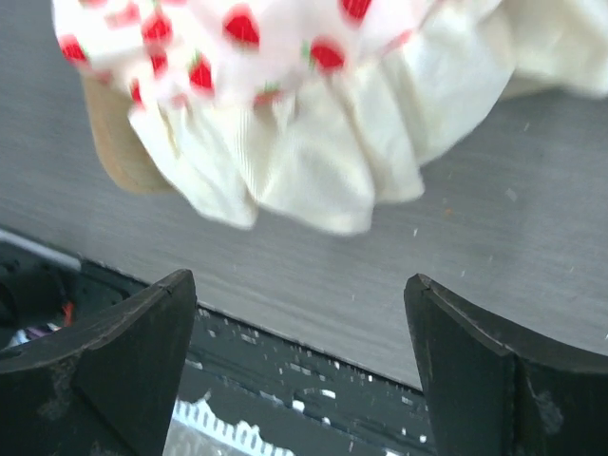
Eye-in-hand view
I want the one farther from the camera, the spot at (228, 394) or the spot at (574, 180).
spot at (228, 394)
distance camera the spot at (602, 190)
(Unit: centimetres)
29.2
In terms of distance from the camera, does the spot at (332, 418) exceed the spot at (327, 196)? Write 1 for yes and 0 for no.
1
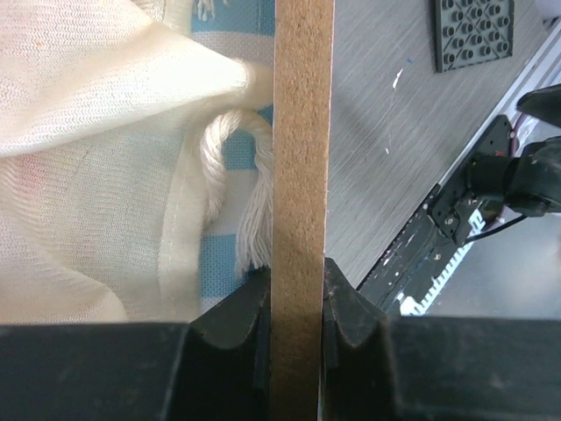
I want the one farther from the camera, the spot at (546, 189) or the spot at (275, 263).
spot at (546, 189)
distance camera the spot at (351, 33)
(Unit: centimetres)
42.4
